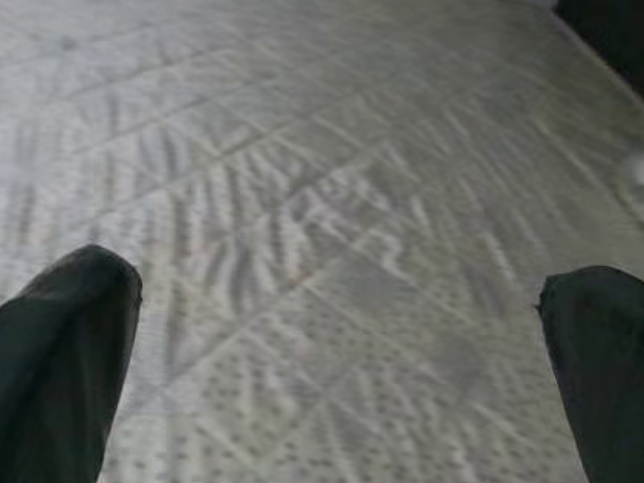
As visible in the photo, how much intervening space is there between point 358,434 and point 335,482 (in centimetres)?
5.0

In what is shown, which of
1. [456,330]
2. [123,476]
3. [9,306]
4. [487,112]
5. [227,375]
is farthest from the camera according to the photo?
[487,112]

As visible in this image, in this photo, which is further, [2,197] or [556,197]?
[556,197]

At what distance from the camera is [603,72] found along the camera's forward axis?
4.414 feet

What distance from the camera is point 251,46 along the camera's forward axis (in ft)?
3.161

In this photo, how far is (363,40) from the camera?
110.7 centimetres

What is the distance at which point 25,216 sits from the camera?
1.891 ft

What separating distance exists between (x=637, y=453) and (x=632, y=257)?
869mm

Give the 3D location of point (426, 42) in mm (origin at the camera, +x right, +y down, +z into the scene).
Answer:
(196, -377, 1194)

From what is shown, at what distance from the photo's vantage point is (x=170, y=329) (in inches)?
21.08

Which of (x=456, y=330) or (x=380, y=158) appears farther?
(x=380, y=158)

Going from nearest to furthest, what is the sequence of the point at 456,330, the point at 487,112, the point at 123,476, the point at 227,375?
1. the point at 123,476
2. the point at 227,375
3. the point at 456,330
4. the point at 487,112

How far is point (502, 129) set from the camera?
102.2 cm

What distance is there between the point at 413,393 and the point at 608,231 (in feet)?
1.569

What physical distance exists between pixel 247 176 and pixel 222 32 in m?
0.355

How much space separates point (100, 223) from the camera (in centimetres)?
60.0

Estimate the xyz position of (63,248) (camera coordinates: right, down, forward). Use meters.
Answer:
(-0.239, 0.006, 0.562)

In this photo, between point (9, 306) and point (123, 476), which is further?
point (123, 476)

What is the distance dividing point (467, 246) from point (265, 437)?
381 mm

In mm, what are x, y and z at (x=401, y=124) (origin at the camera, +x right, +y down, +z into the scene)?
(117, -172, 929)

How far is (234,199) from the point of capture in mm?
690

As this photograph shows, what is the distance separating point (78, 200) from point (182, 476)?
0.307 meters

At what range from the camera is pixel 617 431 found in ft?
0.273
